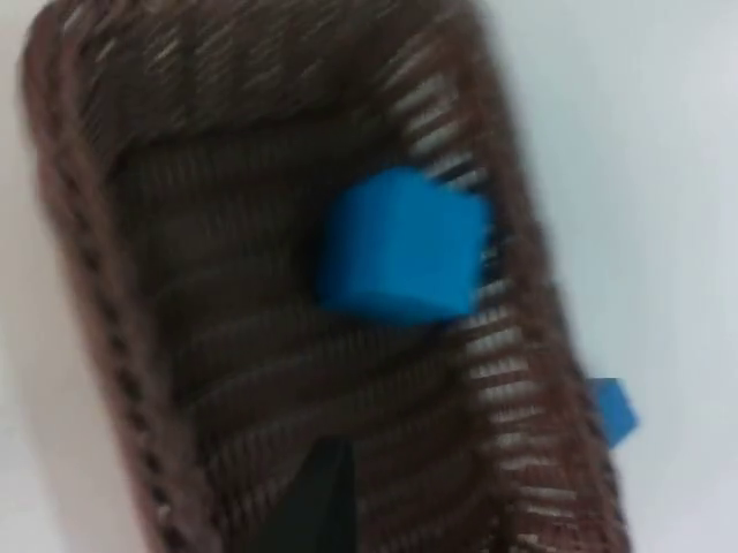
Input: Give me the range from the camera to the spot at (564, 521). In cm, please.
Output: Approximately 32.6 cm.
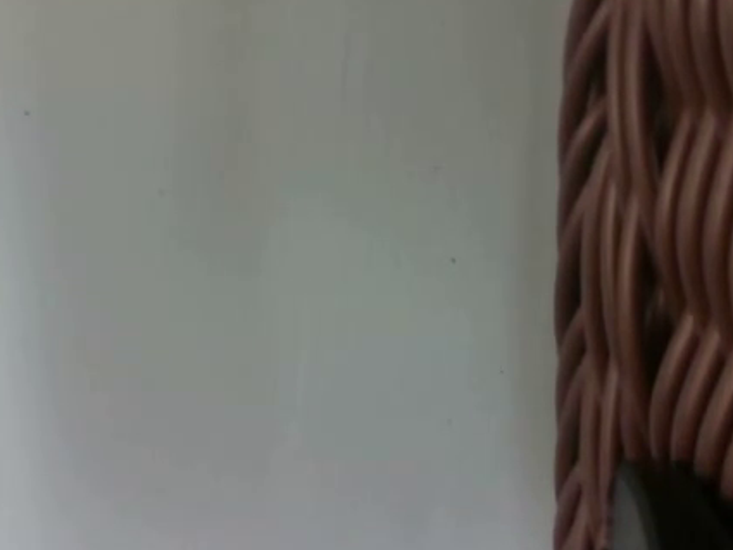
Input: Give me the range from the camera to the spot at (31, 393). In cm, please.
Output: Approximately 20.9 cm.
